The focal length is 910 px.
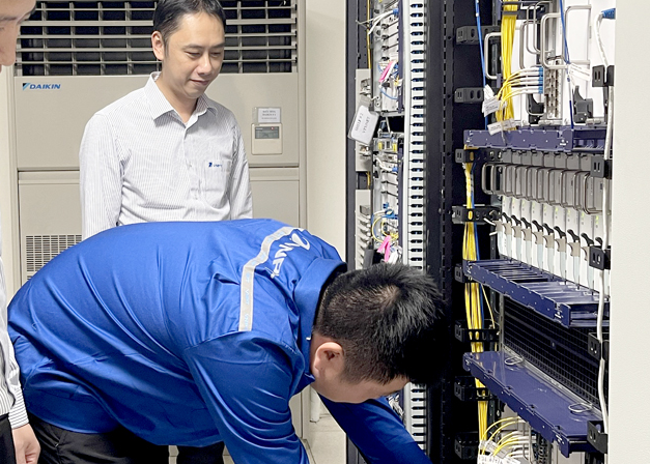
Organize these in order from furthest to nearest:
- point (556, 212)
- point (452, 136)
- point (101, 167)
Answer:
point (101, 167) → point (452, 136) → point (556, 212)

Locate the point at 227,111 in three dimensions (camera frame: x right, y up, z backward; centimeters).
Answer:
(-31, 38, -284)

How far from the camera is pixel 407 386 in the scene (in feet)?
6.97

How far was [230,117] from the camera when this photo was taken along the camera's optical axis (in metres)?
2.88

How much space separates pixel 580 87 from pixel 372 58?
117 centimetres

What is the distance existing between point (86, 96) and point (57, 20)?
369 millimetres

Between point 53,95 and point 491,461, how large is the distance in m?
2.75

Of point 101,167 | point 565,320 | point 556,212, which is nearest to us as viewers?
point 565,320

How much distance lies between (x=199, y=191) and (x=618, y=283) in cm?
174

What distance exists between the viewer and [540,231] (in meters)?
1.65

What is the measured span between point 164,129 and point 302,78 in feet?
4.25

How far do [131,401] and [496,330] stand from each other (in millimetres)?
757

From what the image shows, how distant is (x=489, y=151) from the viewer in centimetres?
183

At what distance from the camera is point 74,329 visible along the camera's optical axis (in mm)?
1565

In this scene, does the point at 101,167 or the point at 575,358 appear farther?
the point at 101,167

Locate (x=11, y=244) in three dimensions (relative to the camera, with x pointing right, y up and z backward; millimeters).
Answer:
(-1414, -59, -3993)

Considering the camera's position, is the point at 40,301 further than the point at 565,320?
Yes

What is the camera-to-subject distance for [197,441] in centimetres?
165

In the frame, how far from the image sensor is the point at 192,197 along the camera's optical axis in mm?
2722

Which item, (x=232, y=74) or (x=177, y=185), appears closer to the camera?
(x=177, y=185)

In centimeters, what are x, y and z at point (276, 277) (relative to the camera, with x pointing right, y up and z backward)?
(-8, -7, -146)

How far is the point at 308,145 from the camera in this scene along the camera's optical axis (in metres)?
4.48

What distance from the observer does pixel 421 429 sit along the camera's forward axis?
2.11m
